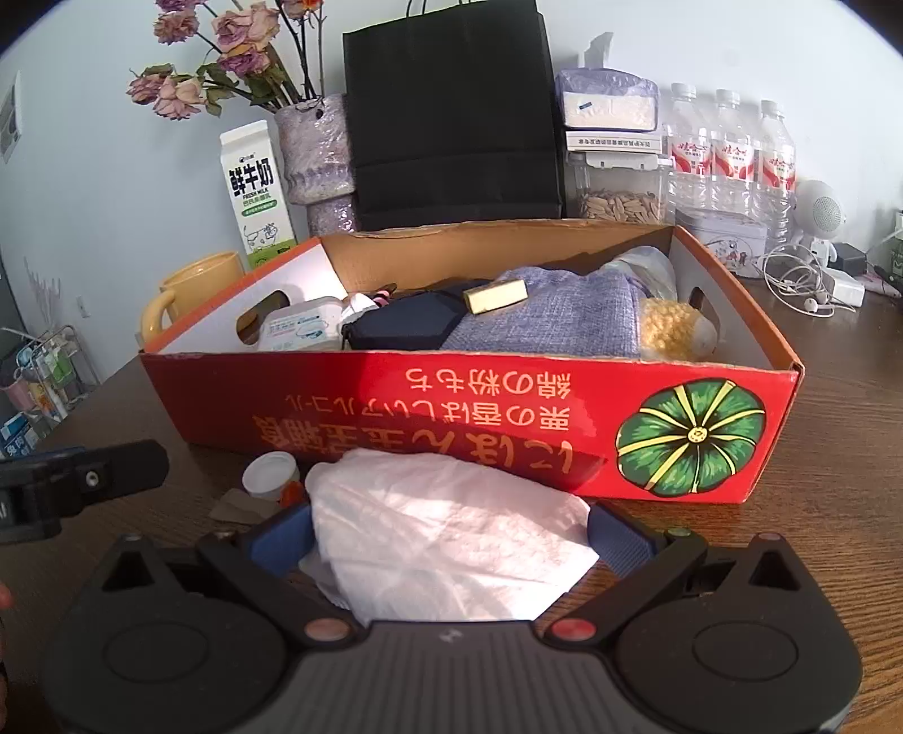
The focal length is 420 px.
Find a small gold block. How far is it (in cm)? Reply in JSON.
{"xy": [495, 295], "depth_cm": 21.4}
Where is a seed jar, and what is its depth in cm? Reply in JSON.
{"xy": [621, 194], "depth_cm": 38.6}
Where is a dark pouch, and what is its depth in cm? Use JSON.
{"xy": [409, 322], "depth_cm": 22.6}
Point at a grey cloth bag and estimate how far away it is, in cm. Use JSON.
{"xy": [559, 314], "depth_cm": 19.0}
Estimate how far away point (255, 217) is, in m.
0.48
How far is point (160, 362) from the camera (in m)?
0.19
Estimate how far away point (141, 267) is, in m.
0.84
